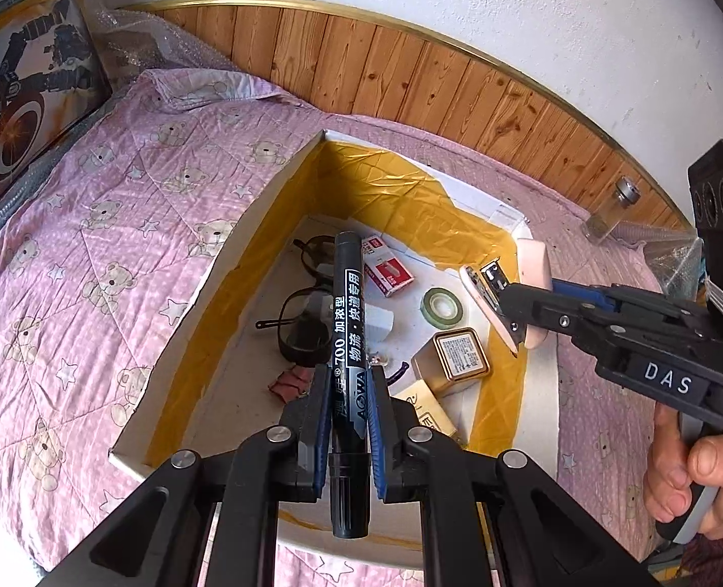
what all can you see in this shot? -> A gripper, an open white box lined with brown tape holding small items like a tape roll and a small red and white box, a pink stapler, a glass jar, a pink bear-print quilt, and a second gripper held by a hand.
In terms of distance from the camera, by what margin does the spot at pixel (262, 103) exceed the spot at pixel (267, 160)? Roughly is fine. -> 94 mm
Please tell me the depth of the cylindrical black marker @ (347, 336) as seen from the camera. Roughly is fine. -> 125 mm
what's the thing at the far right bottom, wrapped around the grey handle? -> a person's hand
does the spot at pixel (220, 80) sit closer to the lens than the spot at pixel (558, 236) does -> yes
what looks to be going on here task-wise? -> Two grippers seem to be sorting stationery into or out of an open box, one gripping a marker and the other a stapler.
